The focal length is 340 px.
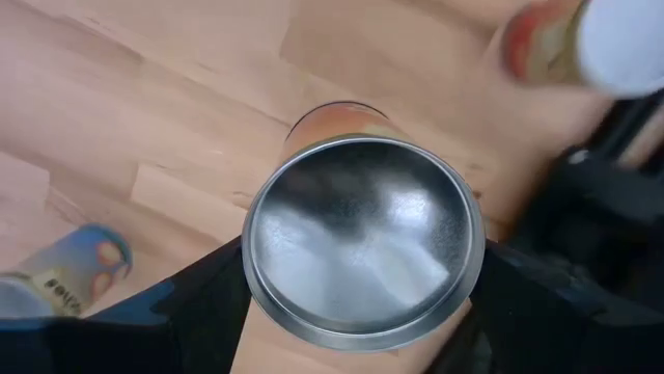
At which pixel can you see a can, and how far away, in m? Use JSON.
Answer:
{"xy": [361, 241], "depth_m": 0.095}

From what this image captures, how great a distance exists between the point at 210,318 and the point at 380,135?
0.193ft

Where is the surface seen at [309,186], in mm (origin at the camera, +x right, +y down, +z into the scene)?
(-5, -1, 91)

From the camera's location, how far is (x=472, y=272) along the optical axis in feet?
0.310

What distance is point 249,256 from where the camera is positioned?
93 millimetres

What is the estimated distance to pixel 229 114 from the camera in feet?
0.965

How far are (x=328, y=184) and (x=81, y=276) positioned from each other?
0.298 meters

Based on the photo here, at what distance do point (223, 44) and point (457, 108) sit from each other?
0.201 m

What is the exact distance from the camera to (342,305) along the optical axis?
98 millimetres

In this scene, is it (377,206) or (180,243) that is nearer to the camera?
(377,206)

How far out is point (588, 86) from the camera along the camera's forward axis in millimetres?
195

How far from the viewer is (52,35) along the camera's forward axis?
0.922ft

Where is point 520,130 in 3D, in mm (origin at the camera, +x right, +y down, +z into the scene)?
(163, -50, 287)

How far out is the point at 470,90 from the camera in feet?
0.914

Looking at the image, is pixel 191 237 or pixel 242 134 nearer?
pixel 242 134

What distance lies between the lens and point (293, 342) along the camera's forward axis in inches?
14.50

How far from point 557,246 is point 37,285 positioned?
1.358ft
